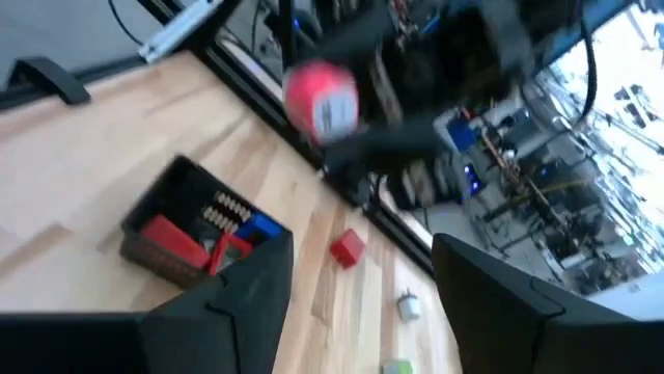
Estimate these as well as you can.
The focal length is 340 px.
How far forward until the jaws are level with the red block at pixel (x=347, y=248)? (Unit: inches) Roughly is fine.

14 inches.

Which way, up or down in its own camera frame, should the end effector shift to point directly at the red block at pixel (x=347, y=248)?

Down.

